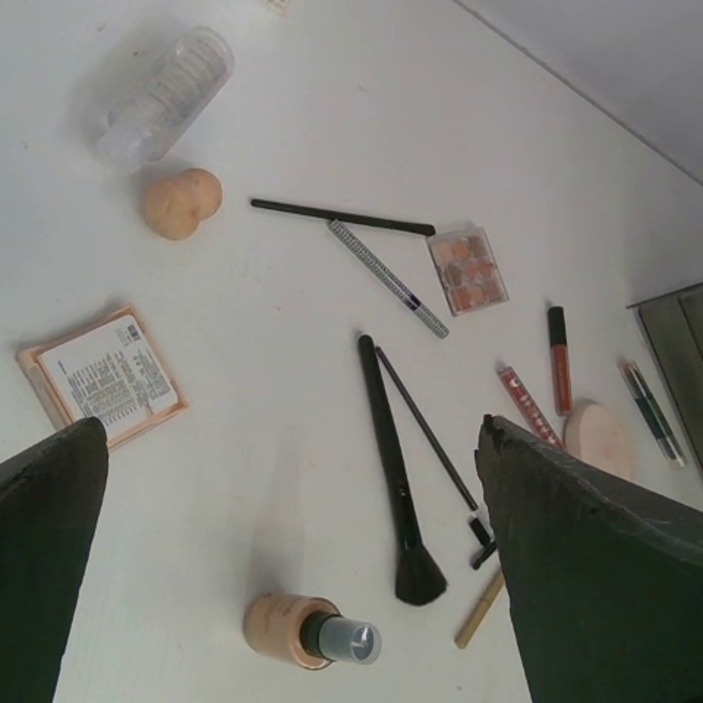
- the square beige compact at pixel (460, 249) lateral position vs fingertips: right 14 cm
- fingertips to the square beige compact at pixel (460, 249) along approach axis: 33 cm
